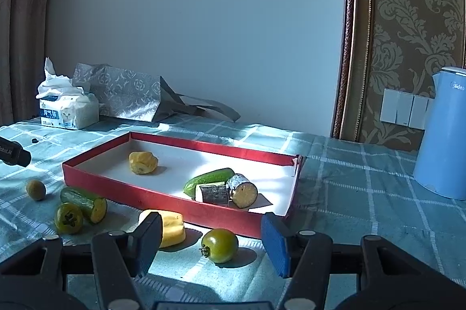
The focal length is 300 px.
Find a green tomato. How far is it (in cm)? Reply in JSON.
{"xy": [220, 245], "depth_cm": 26.9}
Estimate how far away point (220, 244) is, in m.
0.269
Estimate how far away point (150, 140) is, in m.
0.547
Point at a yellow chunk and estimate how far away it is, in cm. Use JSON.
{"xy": [171, 227], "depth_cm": 30.2}
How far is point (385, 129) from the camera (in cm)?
71.4
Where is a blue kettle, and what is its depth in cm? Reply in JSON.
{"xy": [456, 136], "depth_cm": 39.9}
